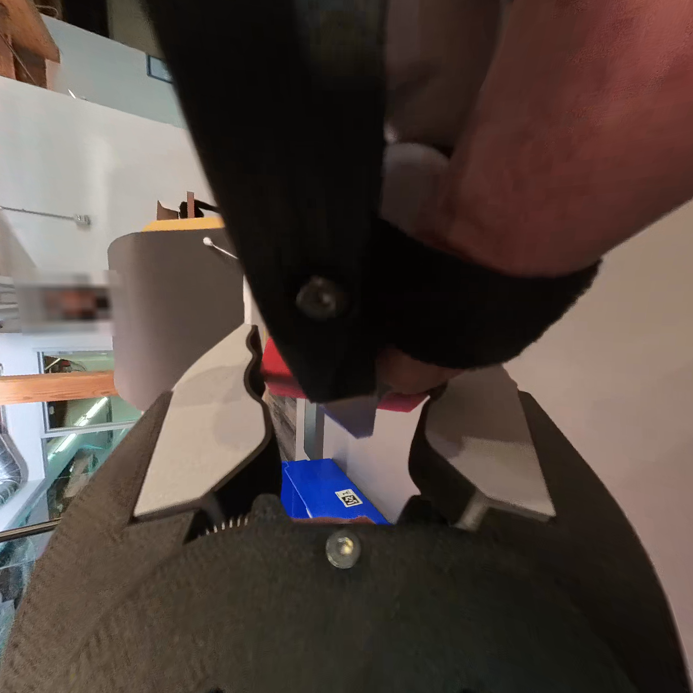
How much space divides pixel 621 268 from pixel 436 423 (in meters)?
0.199

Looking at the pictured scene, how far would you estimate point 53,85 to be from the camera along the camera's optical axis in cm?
444.0

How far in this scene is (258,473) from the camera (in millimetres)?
69

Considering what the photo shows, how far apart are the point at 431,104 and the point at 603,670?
80 millimetres

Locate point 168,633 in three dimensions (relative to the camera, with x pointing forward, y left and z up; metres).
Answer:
(0.040, 0.025, -0.040)

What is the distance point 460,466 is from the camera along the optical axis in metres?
0.066

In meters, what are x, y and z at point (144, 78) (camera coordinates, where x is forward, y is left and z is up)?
(4.522, 3.141, 4.168)

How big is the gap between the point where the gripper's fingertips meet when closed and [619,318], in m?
0.180

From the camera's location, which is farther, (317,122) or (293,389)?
(293,389)

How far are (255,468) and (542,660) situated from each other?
0.187 feet

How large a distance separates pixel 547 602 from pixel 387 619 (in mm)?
24

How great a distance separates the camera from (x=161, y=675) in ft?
0.122

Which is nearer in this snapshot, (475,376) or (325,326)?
(325,326)

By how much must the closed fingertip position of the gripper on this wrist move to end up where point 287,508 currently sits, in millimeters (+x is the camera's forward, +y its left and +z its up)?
(421, 115, -324)

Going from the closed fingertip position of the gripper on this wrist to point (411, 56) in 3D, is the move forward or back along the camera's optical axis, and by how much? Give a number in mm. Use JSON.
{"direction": "back", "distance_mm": 101}

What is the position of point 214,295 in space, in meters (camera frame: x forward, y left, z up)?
(0.415, 0.188, 0.073)

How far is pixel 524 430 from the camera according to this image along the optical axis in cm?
7.4

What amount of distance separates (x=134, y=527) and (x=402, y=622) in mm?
51

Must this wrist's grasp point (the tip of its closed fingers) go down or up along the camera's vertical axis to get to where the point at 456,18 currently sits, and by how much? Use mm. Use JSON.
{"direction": "up", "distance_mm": 34}

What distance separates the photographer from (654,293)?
0.172 metres

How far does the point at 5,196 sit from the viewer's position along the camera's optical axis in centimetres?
323.5

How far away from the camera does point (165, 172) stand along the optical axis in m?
3.835

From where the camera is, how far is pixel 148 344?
0.466 metres

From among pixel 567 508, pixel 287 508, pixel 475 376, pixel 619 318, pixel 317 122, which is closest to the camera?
pixel 317 122

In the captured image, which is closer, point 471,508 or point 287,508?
point 471,508

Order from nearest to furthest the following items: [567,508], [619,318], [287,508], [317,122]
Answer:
[317,122] → [567,508] → [619,318] → [287,508]

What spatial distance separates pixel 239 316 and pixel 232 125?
1.321 feet
